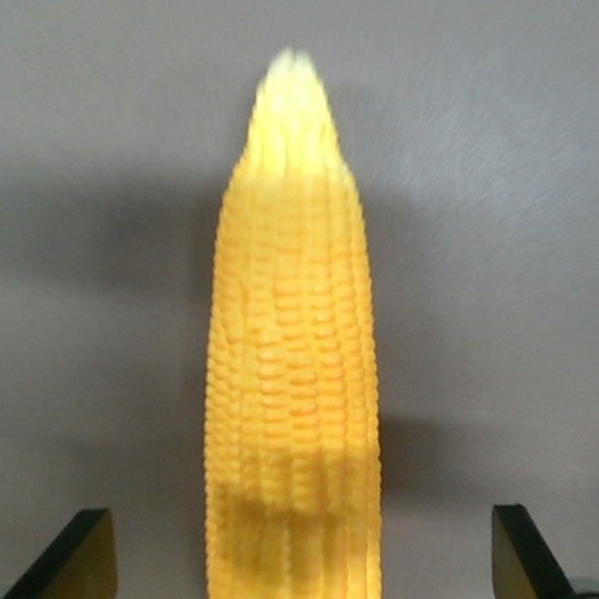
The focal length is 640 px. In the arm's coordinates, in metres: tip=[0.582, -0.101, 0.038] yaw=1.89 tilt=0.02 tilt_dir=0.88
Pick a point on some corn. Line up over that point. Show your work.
Corn: at (289, 438)
Going straight down, the gripper lands at: (305, 516)
Error right in the picture ≈ -0.003 m
Error up in the picture ≈ 0.024 m
Picture right, in the arm's axes = (cos(yaw), sin(yaw)) = (cos(1.89), sin(1.89)) = (-0.314, 0.949)
Picture up, in the arm's axes = (-sin(yaw), cos(yaw)) = (-0.949, -0.314)
Move = error right · picture right + error up · picture up = -0.003 · (-0.314, 0.949) + 0.024 · (-0.949, -0.314) = (-0.022, -0.010) m
Goal = tip + move = (0.582, -0.101) + (-0.022, -0.010) = (0.560, -0.111) m
Distance to move = √((-0.022)² + (-0.010)²) = 0.024 m
Already lined up (within 0.02 m)? 0.024 ≥ 0.02, so no
